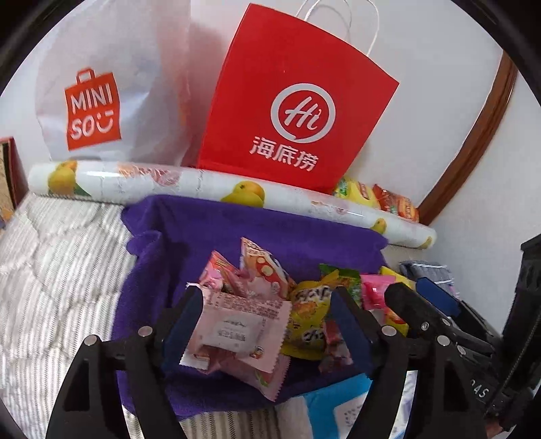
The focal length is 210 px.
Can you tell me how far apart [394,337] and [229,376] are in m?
0.13

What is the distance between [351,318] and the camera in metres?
0.08

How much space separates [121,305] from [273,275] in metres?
0.12

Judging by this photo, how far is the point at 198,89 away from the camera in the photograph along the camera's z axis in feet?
0.85

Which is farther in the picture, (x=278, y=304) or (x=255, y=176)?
(x=255, y=176)

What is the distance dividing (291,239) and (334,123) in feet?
0.56

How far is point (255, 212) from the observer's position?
25.5 centimetres

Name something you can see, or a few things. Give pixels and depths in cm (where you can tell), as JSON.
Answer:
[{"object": "purple cloth", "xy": [236, 230], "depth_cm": 25.1}, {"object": "red paper bag", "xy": [290, 108], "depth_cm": 22.1}, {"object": "fruit-printed roll", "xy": [202, 186], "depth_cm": 22.5}, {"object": "white plastic bag", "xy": [101, 101]}, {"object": "pink packet", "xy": [236, 331], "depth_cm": 12.6}]

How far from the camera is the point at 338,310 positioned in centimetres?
9.8

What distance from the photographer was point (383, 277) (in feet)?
0.66

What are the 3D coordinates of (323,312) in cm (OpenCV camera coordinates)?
(4.8, 6.7, 16.5)

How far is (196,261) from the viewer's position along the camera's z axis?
21.1cm

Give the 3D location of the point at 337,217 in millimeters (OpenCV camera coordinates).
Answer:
(107, -26, 299)

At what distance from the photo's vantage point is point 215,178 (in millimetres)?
231

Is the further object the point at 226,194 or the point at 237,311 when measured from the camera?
the point at 226,194

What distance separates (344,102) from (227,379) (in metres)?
0.32

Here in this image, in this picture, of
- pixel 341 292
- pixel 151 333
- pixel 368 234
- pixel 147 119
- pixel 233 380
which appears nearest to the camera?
pixel 151 333

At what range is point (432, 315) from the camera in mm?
85
